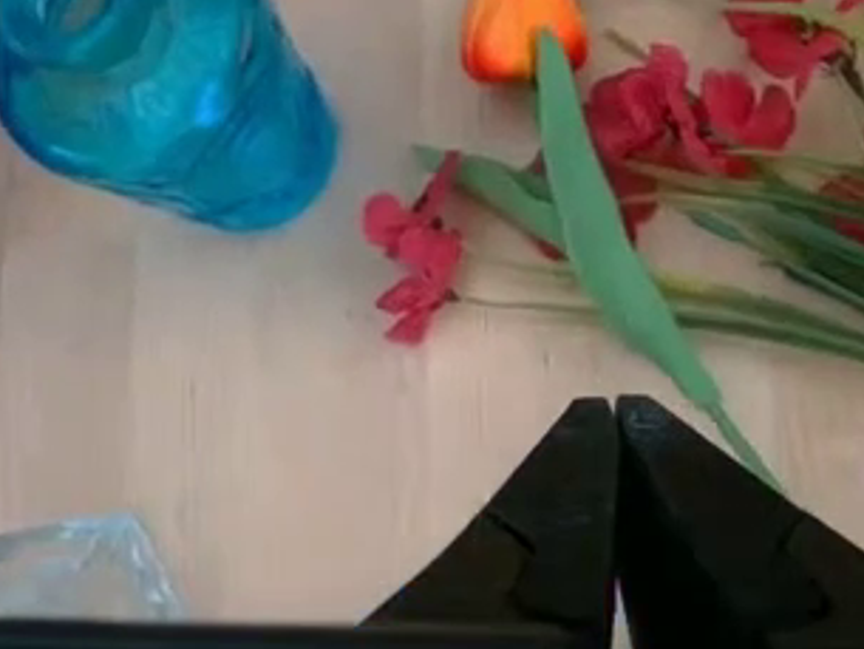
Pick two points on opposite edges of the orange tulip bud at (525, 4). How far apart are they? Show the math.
Actual span ≈ 3.0 cm
Edges: (468, 4), (579, 4)
Span in pixels = 579 - 468 = 111 px
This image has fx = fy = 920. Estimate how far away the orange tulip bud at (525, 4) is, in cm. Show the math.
Depth = focal length · actual span / span in pixels = 920 · 3.0 / 111 = 24.9 cm
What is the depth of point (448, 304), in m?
0.27
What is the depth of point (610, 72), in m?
0.28
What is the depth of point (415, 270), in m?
0.26
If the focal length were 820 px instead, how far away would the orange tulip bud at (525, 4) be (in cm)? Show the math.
Depth = focal length · actual span / span in pixels = 820 · 3.0 / 111 = 22.2 cm
